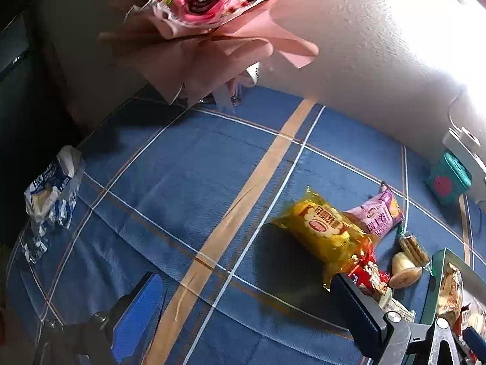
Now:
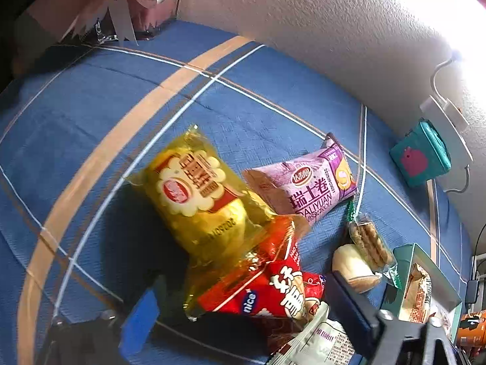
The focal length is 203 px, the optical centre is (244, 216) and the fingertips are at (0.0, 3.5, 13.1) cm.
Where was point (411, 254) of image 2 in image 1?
[443, 256]
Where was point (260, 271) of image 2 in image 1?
[358, 265]
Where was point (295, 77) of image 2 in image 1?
[352, 134]
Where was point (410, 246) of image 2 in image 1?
[442, 250]
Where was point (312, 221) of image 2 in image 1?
[379, 239]
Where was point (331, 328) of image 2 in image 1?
[394, 304]
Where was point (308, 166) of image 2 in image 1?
[374, 207]
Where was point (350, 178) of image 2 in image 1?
[398, 210]
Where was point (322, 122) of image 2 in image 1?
[376, 169]
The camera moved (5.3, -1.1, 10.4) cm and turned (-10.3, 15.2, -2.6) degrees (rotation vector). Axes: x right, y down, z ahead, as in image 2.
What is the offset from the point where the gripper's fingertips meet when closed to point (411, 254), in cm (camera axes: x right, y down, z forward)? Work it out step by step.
Match in image 1: (443, 256)
Lens distortion: too large to triangulate
Estimated depth ~ 15.7 cm
Right of the camera ~ 17.5 cm
Down from the camera ~ 4.0 cm
Offset = (right, down, depth) - fingertips = (17.5, 4.0, 15.7) - (0.0, 3.5, 13.1) = (17.5, 0.5, 2.6) cm
Would closing now pinch that exact spot? no
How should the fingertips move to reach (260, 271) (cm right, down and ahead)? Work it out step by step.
Match in image 1: (358, 265)
Lens distortion: too large to triangulate
Estimated depth ~ 10.2 cm
Right of the camera = (x - centre x) * depth / focal length = (260 - 244) * 10.2 / 203 = 0.8 cm
Down from the camera = (y - centre y) * depth / focal length = (271 - 216) * 10.2 / 203 = 2.8 cm
Offset = (right, down, depth) - fingertips = (0.8, 2.8, 10.2) - (0.0, 3.5, 13.1) = (0.8, -0.7, -2.9) cm
Would closing now pinch that exact spot? maybe
